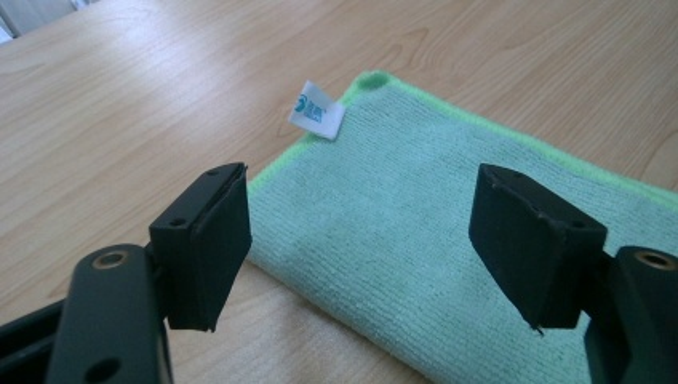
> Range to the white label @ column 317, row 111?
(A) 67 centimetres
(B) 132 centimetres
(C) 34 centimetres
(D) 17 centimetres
D
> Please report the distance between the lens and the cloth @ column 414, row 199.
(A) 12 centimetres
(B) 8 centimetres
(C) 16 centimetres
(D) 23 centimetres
C
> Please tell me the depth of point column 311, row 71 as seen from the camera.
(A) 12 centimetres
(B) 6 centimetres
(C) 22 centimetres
C
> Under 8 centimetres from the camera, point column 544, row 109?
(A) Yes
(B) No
B
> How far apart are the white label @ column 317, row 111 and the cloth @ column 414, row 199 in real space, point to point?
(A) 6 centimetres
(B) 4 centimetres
A
